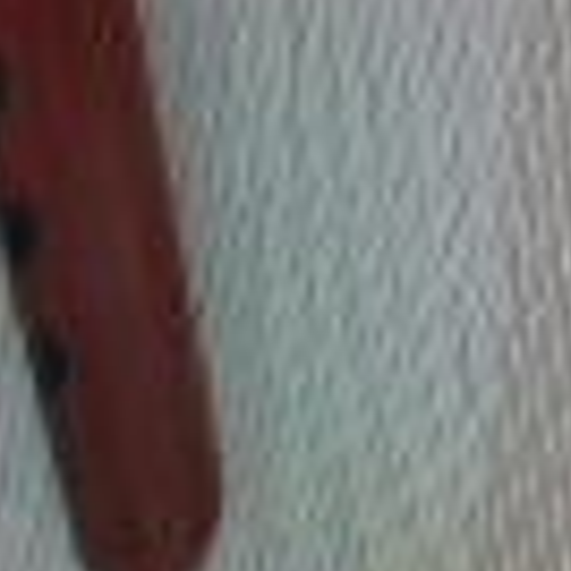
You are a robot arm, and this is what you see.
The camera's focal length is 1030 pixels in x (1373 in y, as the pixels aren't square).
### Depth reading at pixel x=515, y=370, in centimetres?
12.5

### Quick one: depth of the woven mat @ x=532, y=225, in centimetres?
12.2

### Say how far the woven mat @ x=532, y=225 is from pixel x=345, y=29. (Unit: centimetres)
2.8

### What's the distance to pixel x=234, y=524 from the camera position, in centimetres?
12.5

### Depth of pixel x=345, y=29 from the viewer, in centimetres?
11.6

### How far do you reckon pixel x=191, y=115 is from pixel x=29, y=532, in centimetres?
4.3

